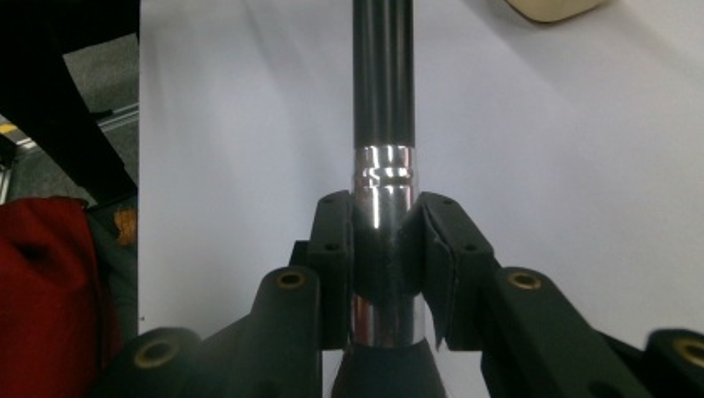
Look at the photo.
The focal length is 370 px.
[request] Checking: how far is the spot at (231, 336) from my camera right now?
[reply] about 2.6 in
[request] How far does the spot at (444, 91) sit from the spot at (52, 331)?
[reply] about 11.4 in
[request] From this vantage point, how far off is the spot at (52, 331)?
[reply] about 8.7 in
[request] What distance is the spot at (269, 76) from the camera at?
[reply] about 10.9 in
